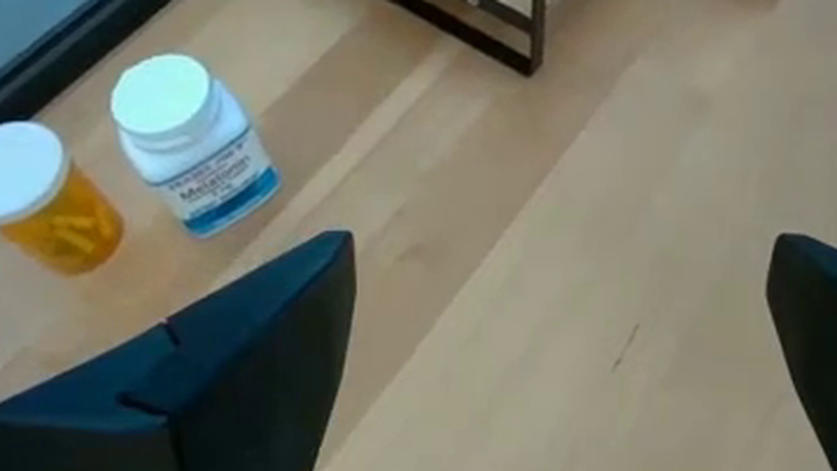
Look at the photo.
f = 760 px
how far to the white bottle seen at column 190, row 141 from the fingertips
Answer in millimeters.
Distance is 233 mm.
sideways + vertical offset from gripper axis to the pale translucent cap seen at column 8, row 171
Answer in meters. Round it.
Move 0.20 m to the left and 0.06 m down.
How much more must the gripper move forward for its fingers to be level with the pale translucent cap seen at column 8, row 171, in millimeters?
180 mm forward.
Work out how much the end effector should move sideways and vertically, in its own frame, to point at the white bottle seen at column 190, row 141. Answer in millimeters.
To center the white bottle seen at column 190, row 141 on the tool axis, the gripper moves 132 mm to the left and 45 mm down.
